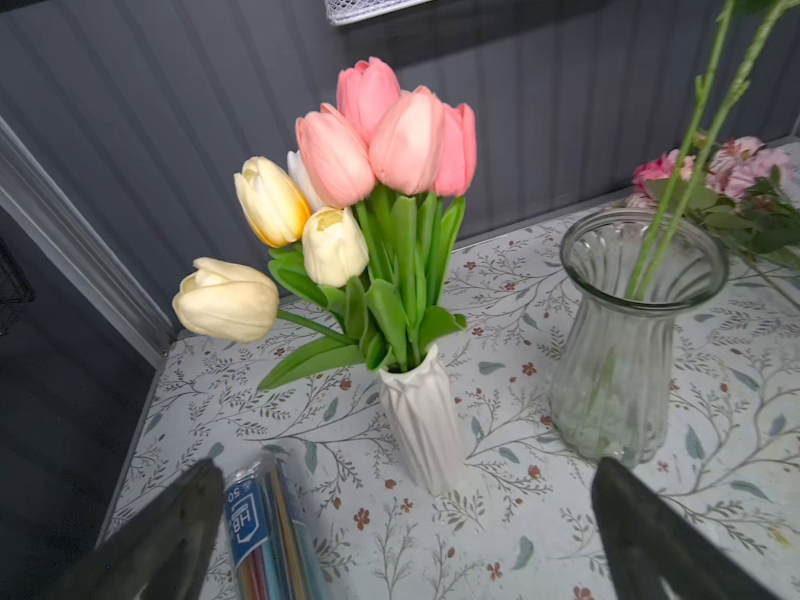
You're looking through the wrist camera. How would you move to aim straight at the coral-pink tulips @ (389, 141)?
0.01 m left, then 0.06 m up

Does the end effector need a leftward or rightward shift to align with the white ribbed vase @ (421, 421)?
right

How far in front of the tool tip does the white ribbed vase @ (421, 421) sit along the approach axis, ignoring sideways offset?
0.14 m

Along the gripper's pointing direction, how far is the fingertip plane from the coral-pink tulips @ (389, 141)?
0.11 m

